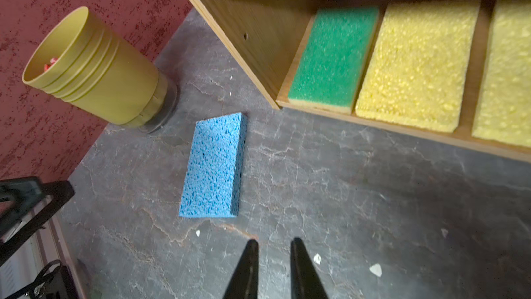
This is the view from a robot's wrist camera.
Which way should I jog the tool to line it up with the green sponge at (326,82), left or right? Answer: Right.
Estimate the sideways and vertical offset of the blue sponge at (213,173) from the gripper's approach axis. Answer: Left 6.7 cm, down 8.4 cm.
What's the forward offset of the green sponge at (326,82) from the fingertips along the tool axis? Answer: 16.0 cm.
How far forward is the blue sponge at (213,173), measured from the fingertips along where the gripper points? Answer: 15.9 cm.
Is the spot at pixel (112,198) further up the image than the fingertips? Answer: Yes.
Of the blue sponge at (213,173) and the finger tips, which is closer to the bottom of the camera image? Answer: The finger tips.
